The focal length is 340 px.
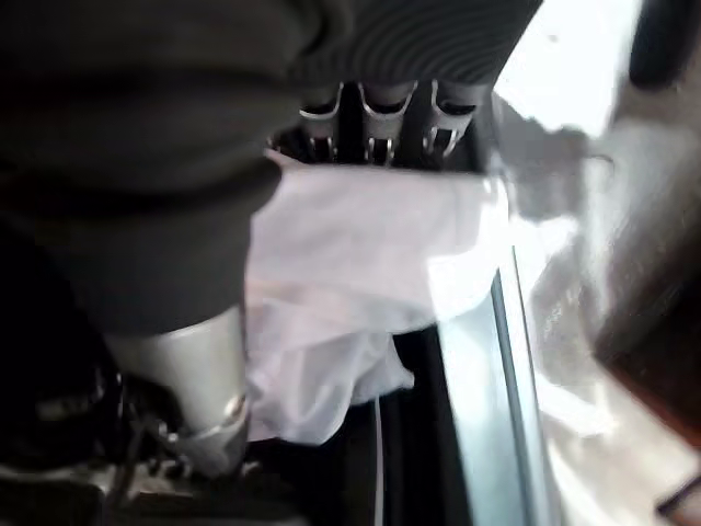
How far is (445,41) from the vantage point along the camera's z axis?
6.5 centimetres

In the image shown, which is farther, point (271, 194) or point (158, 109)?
point (271, 194)

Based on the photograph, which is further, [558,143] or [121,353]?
[558,143]

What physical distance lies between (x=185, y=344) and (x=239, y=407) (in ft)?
0.092

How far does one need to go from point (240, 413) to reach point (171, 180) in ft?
0.209

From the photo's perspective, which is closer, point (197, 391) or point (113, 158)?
point (113, 158)

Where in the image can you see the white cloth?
[362, 252]

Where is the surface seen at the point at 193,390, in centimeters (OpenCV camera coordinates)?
(-3.2, 2.5, 7.8)

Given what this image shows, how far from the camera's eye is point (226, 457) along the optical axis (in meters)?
0.094

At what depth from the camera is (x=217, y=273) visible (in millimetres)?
66

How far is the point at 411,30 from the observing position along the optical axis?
61mm

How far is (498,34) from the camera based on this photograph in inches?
2.57

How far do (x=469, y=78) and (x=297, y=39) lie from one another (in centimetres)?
4.2

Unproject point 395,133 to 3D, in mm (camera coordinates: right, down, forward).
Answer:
(21, -50, 119)

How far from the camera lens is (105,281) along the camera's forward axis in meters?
0.060

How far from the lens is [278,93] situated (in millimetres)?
54

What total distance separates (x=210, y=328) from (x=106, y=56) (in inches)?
1.89

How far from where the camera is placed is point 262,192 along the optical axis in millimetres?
62
